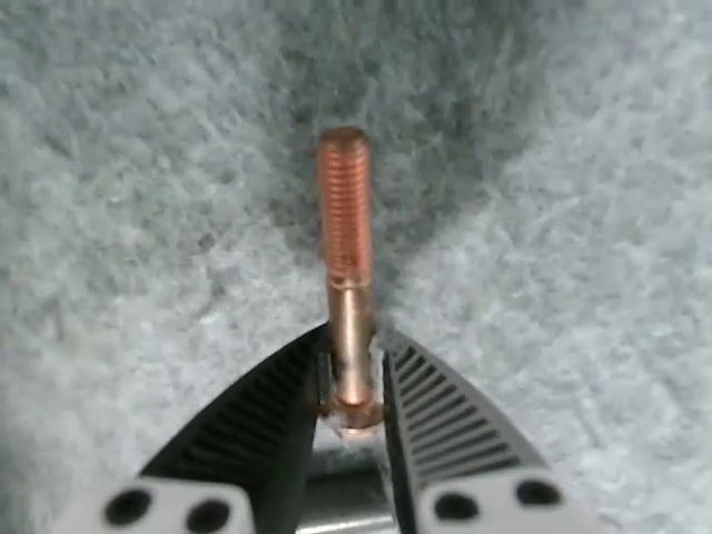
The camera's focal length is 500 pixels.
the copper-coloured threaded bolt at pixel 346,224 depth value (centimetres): 10.6
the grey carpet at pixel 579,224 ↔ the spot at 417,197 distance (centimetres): 4.2
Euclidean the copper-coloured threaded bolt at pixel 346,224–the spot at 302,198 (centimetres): 2.3
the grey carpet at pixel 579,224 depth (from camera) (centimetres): 12.8
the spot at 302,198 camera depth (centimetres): 12.4
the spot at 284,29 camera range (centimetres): 11.2
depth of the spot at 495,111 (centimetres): 11.7
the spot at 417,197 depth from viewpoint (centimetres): 12.3
